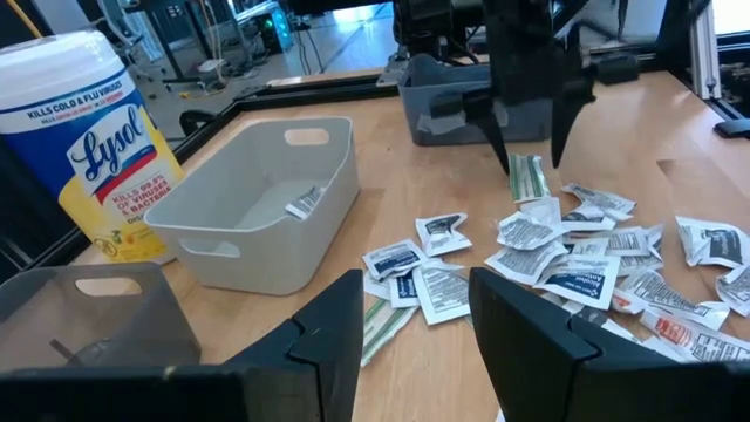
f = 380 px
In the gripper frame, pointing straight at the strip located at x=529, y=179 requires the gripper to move down.
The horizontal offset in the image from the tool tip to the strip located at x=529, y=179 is 14.6 cm right.
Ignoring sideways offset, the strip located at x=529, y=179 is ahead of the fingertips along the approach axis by 28.6 cm.
